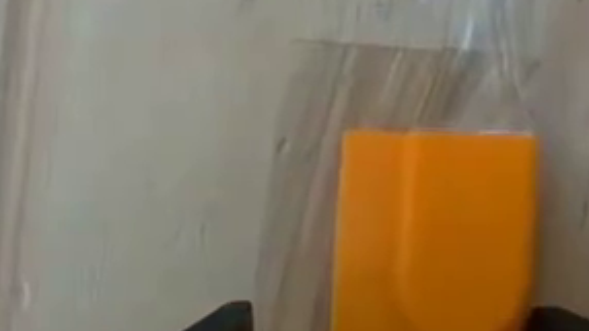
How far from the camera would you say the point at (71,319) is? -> Roughly 14.0 cm from the viewpoint.
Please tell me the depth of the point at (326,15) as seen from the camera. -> 13.0 cm or so.
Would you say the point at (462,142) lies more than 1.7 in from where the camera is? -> yes
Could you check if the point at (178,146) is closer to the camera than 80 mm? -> no
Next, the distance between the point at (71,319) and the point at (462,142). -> Approximately 8.8 cm.
